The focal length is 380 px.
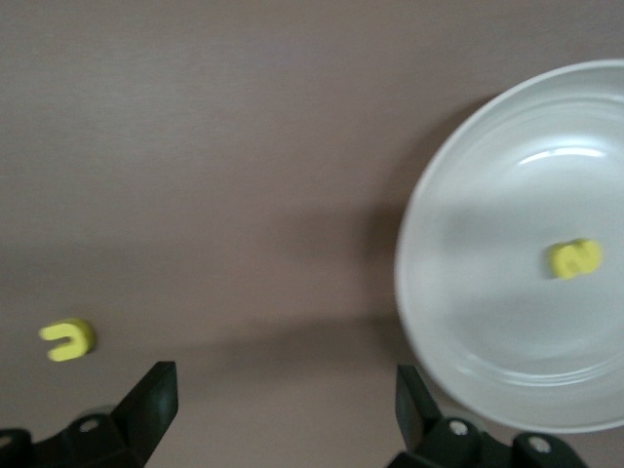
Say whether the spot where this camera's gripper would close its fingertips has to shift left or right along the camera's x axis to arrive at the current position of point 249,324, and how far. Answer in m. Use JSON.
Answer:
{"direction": "left", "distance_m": 0.029}

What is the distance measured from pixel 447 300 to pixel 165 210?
6.76 inches

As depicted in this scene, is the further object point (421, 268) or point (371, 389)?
point (371, 389)

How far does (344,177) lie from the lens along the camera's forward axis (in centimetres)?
21.3

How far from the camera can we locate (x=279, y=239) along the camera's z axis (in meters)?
0.221

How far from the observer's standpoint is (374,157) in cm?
21.1

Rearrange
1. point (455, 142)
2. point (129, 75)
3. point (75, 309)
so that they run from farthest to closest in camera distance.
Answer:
point (75, 309) → point (129, 75) → point (455, 142)

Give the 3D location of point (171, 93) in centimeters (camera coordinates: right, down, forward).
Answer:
(-7.9, -7.9, 20.8)

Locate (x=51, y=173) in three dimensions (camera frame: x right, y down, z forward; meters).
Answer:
(-0.153, -0.036, 0.217)

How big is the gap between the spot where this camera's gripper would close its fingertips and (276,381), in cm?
8.2

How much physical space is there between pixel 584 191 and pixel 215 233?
0.685 feet

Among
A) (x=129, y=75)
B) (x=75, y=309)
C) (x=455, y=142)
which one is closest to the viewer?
(x=455, y=142)

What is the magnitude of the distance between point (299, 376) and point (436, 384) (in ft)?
0.281

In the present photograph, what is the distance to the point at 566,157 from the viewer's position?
20.3 cm

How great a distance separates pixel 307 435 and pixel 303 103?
0.675ft

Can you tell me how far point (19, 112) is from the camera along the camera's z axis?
211 millimetres

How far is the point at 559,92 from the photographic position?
0.188 meters

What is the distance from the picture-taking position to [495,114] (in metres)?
0.188

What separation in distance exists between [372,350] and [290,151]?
0.129 meters

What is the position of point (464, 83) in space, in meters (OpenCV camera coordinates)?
(0.081, -0.082, 0.203)

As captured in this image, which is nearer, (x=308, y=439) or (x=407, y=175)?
(x=407, y=175)

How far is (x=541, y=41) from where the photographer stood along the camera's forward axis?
0.651 ft

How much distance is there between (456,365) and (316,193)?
0.424 ft

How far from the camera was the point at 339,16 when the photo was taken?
19.9 centimetres

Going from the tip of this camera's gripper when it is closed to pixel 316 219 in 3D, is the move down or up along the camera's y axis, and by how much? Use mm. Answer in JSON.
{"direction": "up", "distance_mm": 69}

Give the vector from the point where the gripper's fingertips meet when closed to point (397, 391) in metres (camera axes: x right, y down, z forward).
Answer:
(0.042, -0.001, -0.022)

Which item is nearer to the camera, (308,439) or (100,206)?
(100,206)
